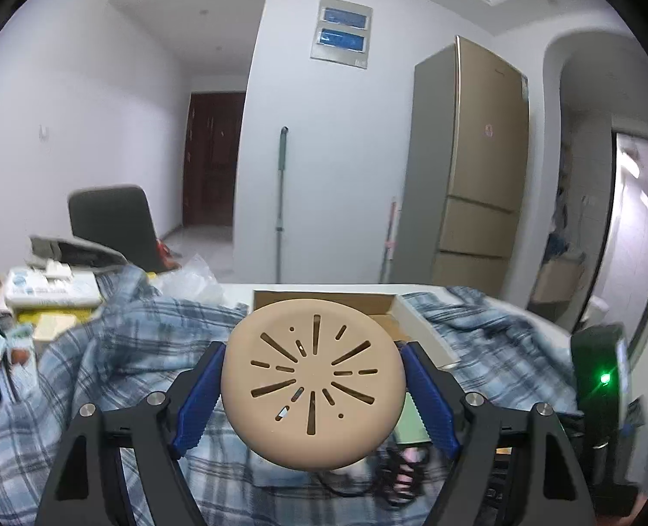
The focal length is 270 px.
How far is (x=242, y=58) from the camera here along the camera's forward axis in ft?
8.295

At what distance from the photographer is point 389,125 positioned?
4.444ft

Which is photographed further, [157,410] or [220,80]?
[220,80]

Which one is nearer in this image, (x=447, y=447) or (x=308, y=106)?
(x=447, y=447)

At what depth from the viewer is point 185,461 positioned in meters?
0.146

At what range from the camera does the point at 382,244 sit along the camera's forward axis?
158.0 cm

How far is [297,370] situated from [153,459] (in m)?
0.065

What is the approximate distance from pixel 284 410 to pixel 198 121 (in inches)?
170.18

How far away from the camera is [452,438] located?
5.9 centimetres

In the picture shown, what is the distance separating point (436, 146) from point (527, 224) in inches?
32.01

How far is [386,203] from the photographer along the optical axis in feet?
4.944

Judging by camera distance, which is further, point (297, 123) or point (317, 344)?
point (297, 123)

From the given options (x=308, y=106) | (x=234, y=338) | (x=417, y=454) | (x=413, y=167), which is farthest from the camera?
(x=413, y=167)

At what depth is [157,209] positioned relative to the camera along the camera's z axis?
2.810 meters

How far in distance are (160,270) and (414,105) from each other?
1.575 m

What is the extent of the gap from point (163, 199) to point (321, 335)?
3.598 meters

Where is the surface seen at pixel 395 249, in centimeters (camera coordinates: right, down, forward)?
(44.1, -8.2, 158.9)

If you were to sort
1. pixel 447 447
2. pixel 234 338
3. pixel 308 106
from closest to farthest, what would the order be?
pixel 447 447 < pixel 234 338 < pixel 308 106

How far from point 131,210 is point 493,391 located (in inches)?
41.24

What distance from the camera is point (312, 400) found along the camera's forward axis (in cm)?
8.8

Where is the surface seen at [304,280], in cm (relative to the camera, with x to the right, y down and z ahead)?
(-11.3, 10.0, 155.8)

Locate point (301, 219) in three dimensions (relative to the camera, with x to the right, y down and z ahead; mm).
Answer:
(-122, -242, 1450)

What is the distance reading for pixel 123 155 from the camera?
180.2cm
